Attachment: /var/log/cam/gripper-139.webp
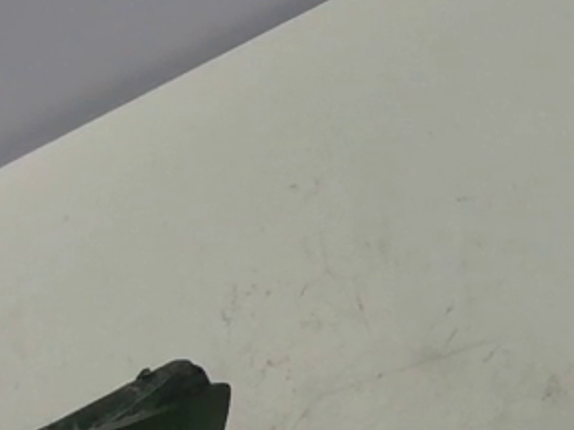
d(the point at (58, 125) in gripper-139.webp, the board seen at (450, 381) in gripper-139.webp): 0.42 m
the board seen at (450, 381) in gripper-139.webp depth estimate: 0.43 m
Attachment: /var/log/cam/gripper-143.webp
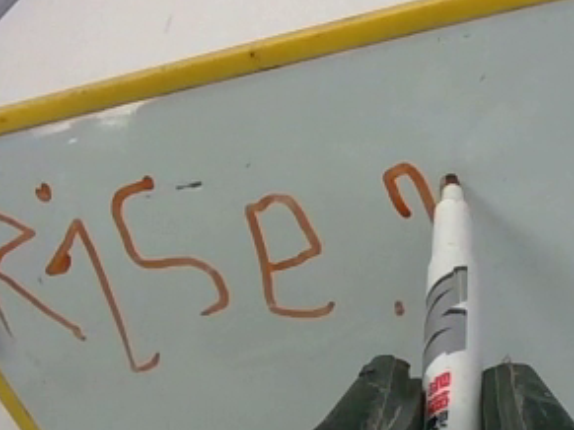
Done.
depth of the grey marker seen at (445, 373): 0.13 m
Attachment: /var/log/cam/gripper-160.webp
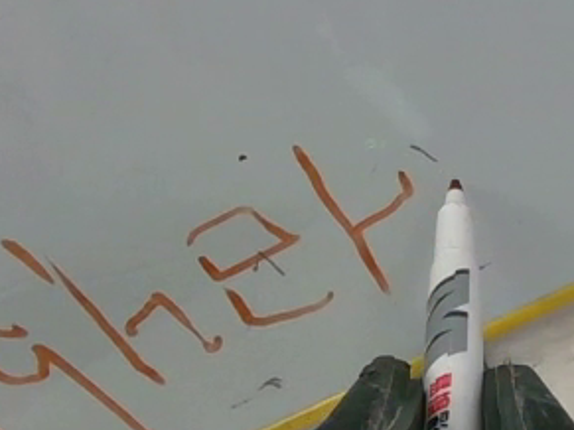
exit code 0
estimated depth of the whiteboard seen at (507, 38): 0.18 m
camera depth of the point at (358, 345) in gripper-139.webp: 0.47 m
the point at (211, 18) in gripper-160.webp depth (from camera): 0.18 m
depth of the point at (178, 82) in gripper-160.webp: 0.18 m
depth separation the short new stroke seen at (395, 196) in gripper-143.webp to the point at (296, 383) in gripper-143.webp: 0.04 m
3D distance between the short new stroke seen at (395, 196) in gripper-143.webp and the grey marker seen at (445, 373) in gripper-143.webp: 0.08 m
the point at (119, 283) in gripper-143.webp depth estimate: 0.25 m
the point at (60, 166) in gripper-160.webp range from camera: 0.19 m
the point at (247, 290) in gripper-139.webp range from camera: 0.53 m
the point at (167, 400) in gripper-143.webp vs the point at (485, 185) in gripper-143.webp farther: the point at (167, 400) in gripper-143.webp
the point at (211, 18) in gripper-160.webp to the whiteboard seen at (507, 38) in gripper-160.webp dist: 0.06 m
